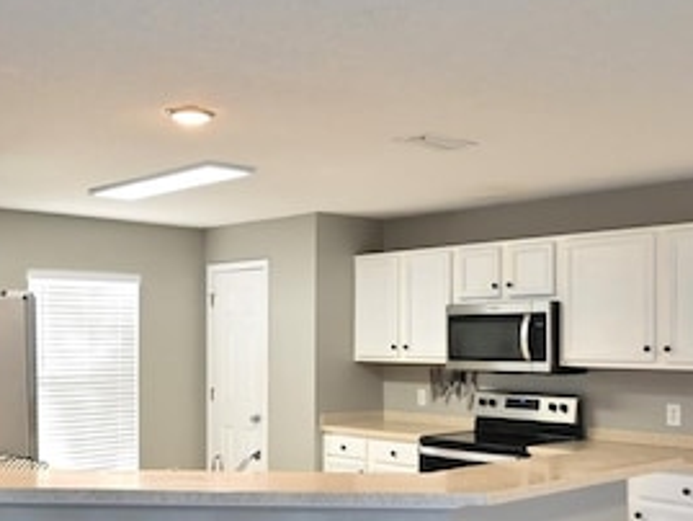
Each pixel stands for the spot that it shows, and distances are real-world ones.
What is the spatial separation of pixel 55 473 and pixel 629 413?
345 centimetres

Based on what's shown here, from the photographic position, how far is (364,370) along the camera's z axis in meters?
6.60

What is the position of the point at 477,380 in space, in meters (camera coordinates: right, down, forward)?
(0.86, 0.80, 6.04)

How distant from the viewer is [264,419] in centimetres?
658

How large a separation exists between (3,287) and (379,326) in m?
2.59

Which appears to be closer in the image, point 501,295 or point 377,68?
point 377,68

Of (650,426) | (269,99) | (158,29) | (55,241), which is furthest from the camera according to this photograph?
(55,241)

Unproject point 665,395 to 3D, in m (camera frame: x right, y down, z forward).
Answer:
(1.76, 0.76, 5.13)

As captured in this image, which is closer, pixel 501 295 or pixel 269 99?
pixel 269 99

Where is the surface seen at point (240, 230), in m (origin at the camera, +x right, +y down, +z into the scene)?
(-0.81, -0.21, 6.87)

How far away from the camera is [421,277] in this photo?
19.9 feet

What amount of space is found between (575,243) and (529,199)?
1.99 ft

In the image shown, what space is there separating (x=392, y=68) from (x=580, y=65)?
23.1 inches

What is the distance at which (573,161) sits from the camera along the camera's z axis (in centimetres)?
449

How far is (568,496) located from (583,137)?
154 cm

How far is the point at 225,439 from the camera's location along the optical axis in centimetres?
685

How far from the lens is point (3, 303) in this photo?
4.74 metres

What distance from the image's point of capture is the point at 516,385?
19.2ft

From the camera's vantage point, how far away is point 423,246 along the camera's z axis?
648 centimetres

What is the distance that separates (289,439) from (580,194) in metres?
2.58

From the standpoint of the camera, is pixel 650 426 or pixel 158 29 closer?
pixel 158 29

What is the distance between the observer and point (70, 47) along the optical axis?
2.68 metres

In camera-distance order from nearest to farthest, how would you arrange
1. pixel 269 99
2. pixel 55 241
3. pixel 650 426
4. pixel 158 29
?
pixel 158 29, pixel 269 99, pixel 650 426, pixel 55 241
